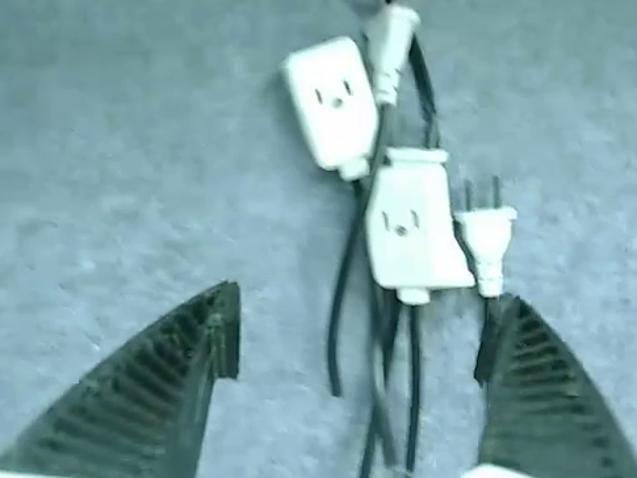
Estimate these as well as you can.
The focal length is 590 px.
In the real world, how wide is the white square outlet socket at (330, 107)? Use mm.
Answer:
About 31 millimetres, judging by the image.
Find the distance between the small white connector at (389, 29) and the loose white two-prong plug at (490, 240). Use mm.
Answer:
Looks like 97 millimetres.
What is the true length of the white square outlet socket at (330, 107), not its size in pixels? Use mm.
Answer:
56 millimetres or so.
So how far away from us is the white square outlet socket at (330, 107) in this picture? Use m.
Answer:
0.235 metres from the camera.
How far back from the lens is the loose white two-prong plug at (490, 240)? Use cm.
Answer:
About 24.7 centimetres.
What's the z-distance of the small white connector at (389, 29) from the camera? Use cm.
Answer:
I'd say 23.9 centimetres.
